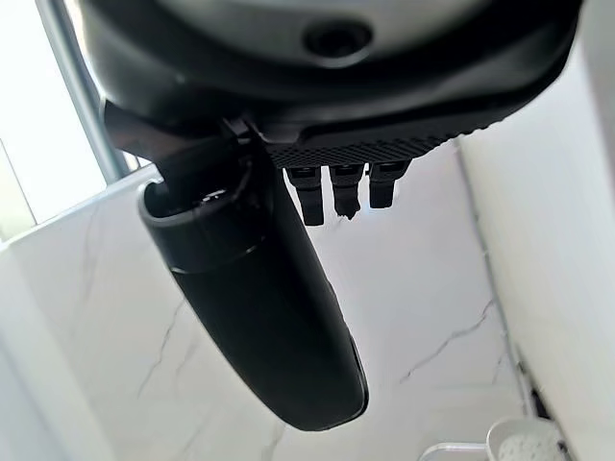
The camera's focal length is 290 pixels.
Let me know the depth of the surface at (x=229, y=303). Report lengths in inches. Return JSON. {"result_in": 2.7}
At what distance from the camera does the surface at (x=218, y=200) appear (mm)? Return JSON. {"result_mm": 61}
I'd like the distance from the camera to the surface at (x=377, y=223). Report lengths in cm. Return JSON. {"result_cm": 72.4}
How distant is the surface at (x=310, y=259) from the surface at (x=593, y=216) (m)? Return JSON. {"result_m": 0.248}
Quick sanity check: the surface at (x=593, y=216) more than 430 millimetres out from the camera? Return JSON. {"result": false}
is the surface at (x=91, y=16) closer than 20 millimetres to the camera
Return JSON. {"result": false}
